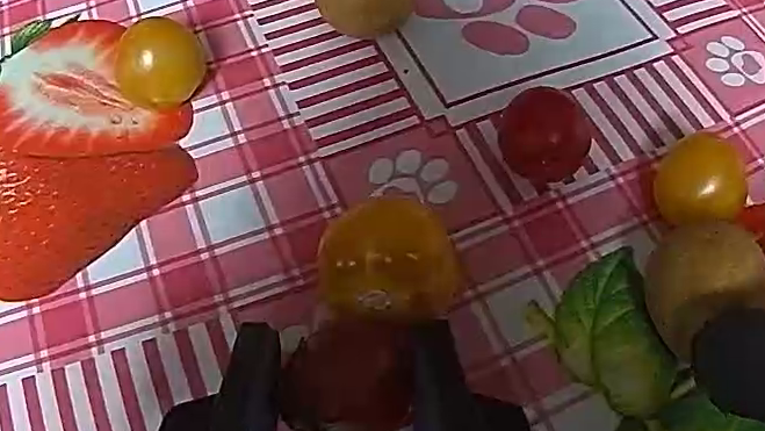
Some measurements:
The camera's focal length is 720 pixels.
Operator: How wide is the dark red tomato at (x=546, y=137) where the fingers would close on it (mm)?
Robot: The dark red tomato at (x=546, y=137): about 19 millimetres.
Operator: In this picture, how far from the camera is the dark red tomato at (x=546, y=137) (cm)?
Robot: Its depth is about 14.0 centimetres.
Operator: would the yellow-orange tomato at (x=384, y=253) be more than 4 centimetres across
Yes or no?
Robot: No
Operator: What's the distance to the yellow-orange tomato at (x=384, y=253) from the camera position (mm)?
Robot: 121 millimetres.
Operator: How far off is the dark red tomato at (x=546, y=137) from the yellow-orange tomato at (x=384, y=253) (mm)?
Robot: Just about 44 millimetres.
